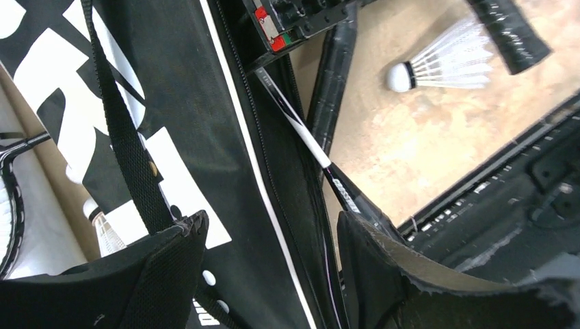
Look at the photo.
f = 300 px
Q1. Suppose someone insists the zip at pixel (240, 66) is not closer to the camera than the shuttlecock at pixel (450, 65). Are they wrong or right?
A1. wrong

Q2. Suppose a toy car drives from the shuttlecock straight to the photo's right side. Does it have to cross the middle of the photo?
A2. no

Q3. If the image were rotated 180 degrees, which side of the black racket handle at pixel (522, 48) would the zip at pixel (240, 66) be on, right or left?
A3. right

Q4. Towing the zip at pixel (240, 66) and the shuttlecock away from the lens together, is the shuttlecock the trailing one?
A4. no

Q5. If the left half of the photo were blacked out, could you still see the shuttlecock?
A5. yes

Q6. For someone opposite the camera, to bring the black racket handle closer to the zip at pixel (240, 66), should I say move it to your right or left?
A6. right

